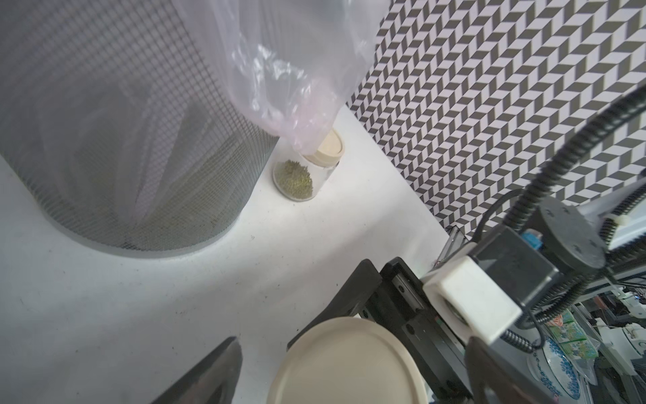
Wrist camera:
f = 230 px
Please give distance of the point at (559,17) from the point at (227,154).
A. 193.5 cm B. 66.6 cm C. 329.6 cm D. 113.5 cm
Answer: B
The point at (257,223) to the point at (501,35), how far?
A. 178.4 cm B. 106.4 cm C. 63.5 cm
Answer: C
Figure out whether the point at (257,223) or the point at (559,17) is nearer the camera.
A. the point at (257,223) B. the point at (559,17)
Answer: A
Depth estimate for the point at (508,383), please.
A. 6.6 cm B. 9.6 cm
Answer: A
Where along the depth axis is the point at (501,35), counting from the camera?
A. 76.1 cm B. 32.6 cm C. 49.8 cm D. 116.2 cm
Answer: C
